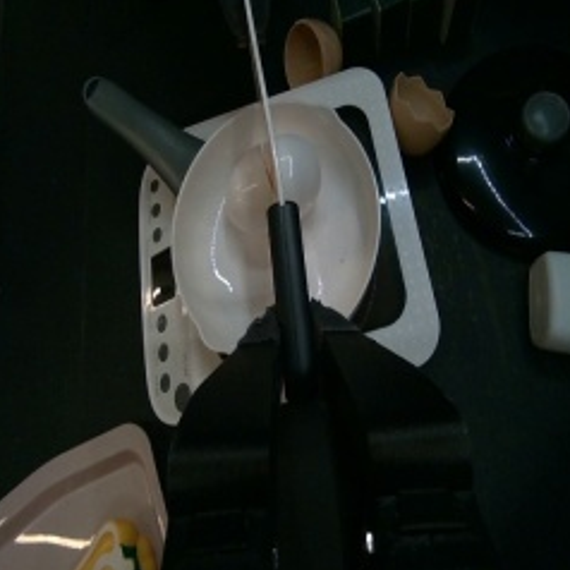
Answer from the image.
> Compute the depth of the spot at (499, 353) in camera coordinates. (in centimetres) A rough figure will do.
24cm
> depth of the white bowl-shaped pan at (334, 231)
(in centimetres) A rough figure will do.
23cm
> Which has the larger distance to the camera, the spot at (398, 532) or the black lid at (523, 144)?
the black lid at (523, 144)
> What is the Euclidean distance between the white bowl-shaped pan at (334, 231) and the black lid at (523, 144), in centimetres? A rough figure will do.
14cm
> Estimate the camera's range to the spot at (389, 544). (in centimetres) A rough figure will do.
7cm
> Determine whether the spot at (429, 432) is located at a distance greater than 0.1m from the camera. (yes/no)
no
